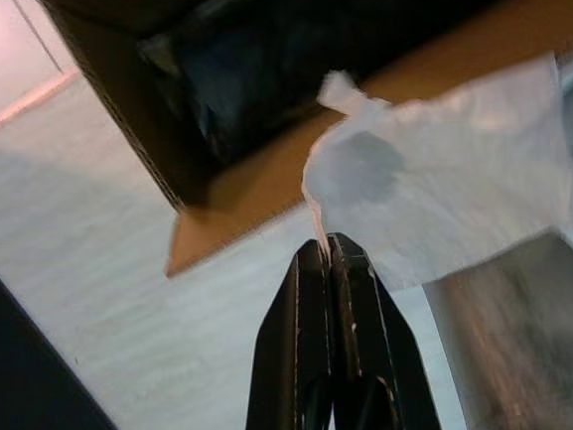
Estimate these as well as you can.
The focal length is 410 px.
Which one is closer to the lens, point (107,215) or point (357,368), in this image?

point (357,368)

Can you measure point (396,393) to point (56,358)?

41.0 inches

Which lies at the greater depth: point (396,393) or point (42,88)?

point (42,88)

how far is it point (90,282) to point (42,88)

15.1 inches

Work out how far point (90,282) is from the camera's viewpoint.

33.3 inches

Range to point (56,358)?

35.9 inches

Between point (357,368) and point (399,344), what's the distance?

0.4 inches

